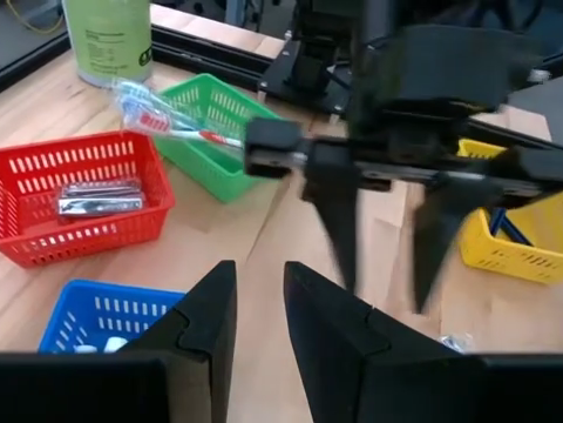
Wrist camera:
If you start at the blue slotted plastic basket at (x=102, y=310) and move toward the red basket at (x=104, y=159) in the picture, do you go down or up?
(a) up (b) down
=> (a)
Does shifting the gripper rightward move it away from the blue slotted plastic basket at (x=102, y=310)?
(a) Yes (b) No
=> (a)
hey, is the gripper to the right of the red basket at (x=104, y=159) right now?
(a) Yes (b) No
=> (a)
